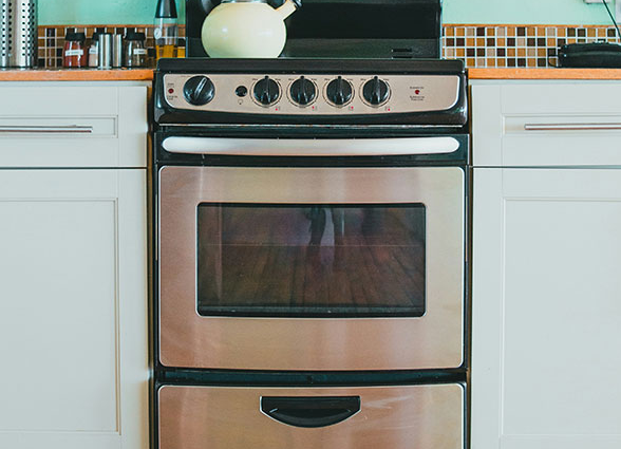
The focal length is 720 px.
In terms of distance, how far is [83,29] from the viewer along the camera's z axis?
2065 millimetres

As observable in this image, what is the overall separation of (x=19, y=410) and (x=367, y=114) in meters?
0.94

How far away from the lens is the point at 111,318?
1498mm

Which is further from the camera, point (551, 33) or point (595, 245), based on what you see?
point (551, 33)

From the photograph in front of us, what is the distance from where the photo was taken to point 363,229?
1.45 metres

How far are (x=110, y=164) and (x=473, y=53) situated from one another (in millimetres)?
1099

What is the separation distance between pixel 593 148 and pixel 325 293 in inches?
24.4

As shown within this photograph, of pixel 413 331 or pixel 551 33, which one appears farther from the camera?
pixel 551 33

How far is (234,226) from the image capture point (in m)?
1.45

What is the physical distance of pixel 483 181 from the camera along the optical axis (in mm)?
1467

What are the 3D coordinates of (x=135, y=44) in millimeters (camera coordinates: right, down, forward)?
(-478, -491, 1990)

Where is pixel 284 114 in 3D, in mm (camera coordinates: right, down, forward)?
(-51, -217, 1431)

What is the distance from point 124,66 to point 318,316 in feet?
3.17

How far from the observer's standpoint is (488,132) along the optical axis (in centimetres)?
146

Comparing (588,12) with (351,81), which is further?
(588,12)

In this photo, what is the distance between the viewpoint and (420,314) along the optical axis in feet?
4.77

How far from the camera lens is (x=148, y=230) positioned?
1.48 m

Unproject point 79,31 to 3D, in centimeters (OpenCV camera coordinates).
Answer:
(-65, -55, 206)

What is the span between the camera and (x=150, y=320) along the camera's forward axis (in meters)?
1.50

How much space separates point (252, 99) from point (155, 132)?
8.3 inches

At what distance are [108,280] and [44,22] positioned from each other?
0.96 meters
